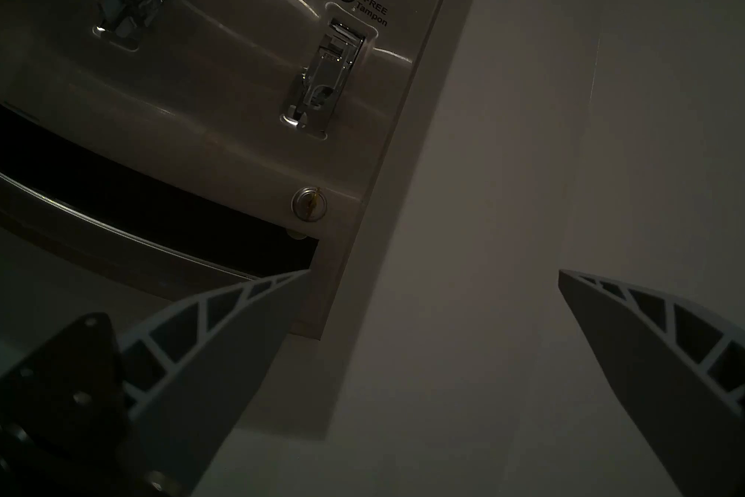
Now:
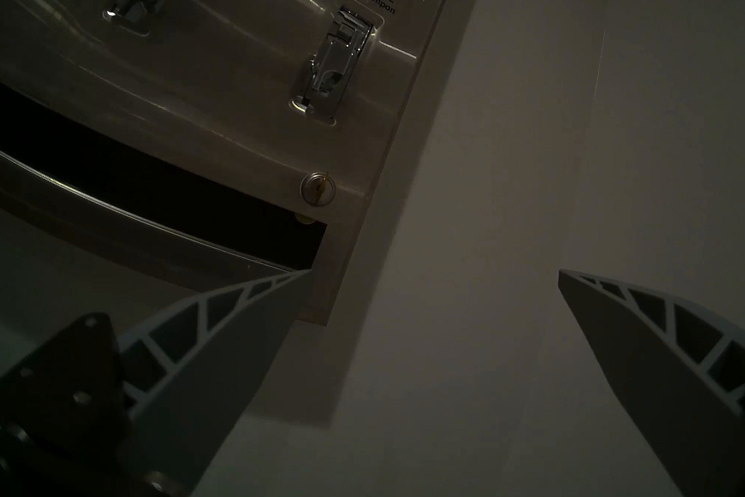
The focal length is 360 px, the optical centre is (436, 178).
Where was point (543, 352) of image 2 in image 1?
[540, 361]
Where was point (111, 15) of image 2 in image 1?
[101, 31]
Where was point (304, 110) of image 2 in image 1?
[295, 124]
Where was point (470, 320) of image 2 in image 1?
[466, 330]
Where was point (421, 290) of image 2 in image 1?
[416, 302]
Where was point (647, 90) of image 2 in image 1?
[643, 97]
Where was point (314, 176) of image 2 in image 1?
[305, 191]
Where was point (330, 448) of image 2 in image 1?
[326, 460]
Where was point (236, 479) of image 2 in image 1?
[233, 490]
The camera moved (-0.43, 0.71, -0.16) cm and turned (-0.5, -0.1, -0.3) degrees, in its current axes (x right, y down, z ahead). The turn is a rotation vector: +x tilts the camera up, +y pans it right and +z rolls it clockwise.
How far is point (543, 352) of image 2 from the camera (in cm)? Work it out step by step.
Match in image 1: (540, 361)
Lens distortion: too large to triangulate
Depth by eye ≈ 39.2 cm
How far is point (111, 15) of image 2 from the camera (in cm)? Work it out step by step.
Match in image 1: (101, 31)
Lens distortion: too large to triangulate
Depth by eye ≈ 17.5 cm
